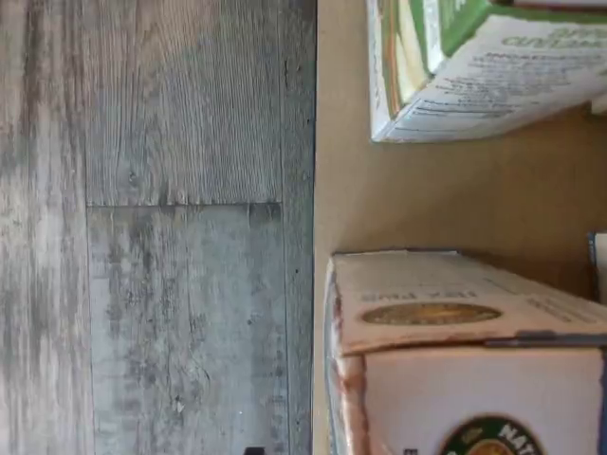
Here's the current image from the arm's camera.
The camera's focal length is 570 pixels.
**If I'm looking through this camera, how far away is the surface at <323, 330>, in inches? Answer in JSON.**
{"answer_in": 11.5}

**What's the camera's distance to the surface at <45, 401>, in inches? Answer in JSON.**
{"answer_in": 15.6}

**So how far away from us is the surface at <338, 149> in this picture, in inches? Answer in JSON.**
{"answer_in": 11.8}

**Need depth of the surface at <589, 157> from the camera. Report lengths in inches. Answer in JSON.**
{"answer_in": 11.7}

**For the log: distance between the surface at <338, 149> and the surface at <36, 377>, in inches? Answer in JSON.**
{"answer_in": 10.4}

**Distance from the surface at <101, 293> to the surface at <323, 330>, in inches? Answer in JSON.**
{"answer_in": 7.0}

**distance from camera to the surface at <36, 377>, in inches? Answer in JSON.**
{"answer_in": 15.5}

